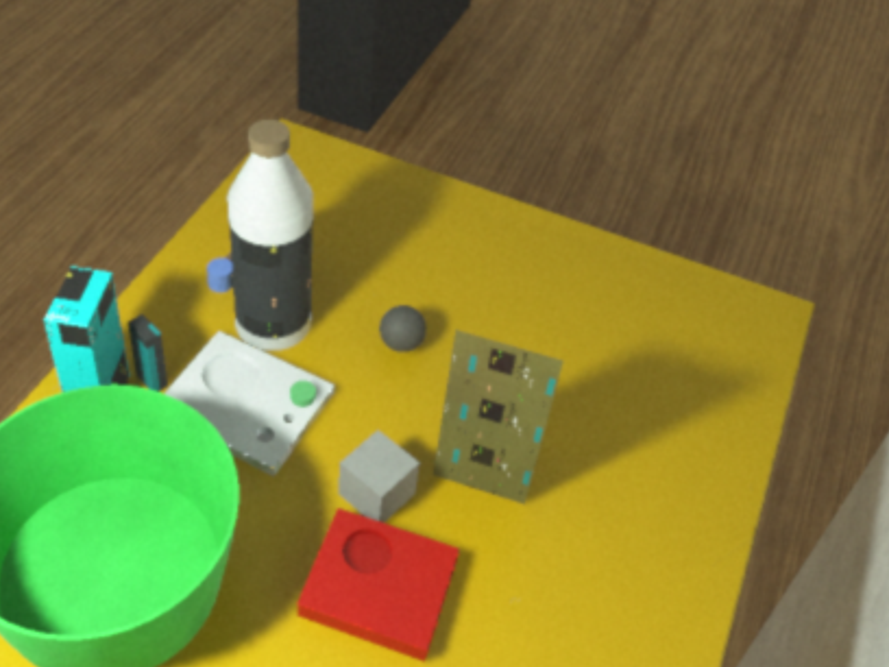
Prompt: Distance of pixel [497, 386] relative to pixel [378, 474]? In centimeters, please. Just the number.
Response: 11.6

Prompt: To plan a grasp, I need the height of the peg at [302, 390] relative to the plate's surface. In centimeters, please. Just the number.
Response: 0.9

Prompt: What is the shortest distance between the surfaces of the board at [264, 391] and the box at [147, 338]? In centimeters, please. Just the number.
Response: 0.6

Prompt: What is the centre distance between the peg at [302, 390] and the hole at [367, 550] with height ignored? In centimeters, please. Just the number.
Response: 14.9

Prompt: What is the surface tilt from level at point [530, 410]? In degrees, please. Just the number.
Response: 90

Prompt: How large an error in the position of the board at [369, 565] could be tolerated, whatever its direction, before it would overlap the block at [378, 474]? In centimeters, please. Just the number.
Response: 0.5

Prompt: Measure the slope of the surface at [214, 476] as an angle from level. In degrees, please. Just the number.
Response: 81

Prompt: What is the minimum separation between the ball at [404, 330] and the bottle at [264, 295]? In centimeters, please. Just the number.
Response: 6.1

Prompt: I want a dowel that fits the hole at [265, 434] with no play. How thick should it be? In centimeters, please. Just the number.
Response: 1.5

